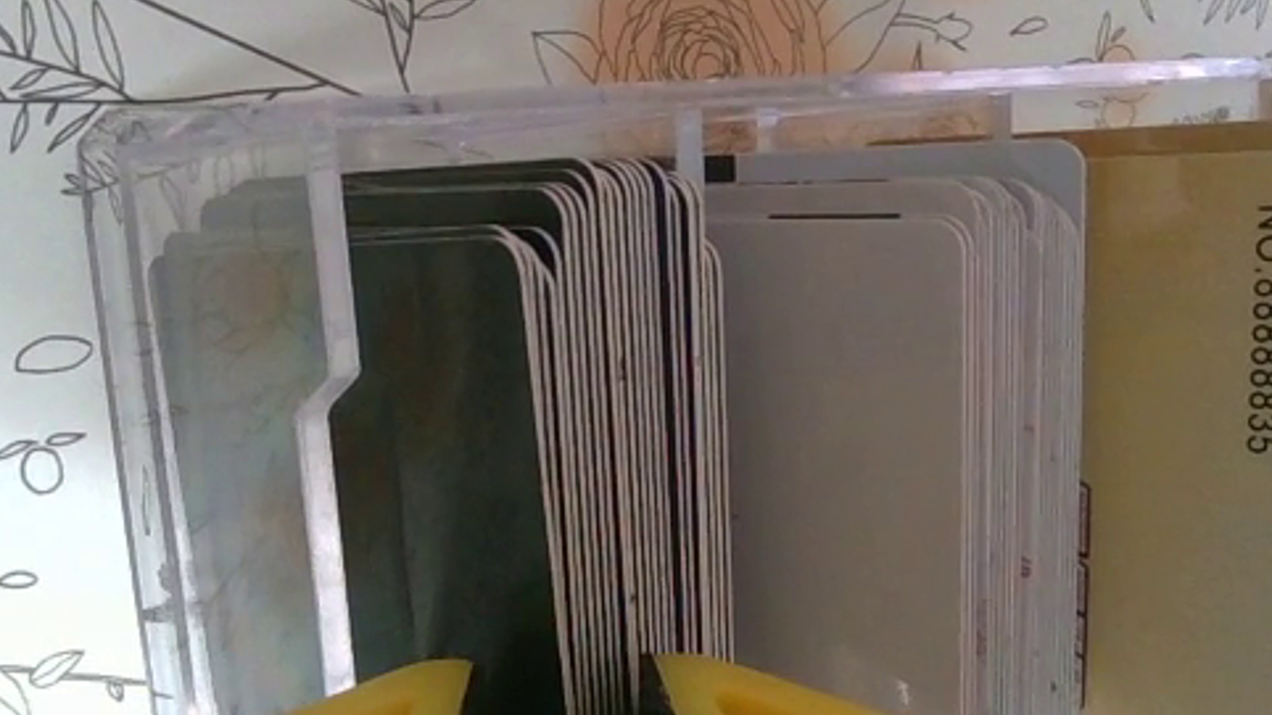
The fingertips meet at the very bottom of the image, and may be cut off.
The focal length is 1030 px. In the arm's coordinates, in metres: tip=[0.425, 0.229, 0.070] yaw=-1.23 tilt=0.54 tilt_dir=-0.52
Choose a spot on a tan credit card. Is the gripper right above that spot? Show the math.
Tan credit card: at (1225, 404)
Going straight down, the gripper lands at: (564, 705)
Gap right in the image ≈ 0.078 m
Gap up in the image ≈ 0.022 m
Image right, in the arm's axes = (cos(yaw), sin(yaw)) = (cos(-1.23), sin(-1.23)) = (0.334, -0.942)
Image up, in the arm's axes = (-sin(yaw), cos(yaw)) = (0.942, 0.334)
Move = gap right × image right + gap up × image up = 0.078 × (0.334, -0.942) + 0.022 × (0.942, 0.334) = (0.047, -0.066) m
Goal = tip + move = (0.425, 0.229) + (0.047, -0.066) = (0.472, 0.163) m
Length of the move = √(0.047² + (-0.066)²) = 0.081 m
Lined up (within 0.02 m)? 0.081 ≥ 0.02, so no
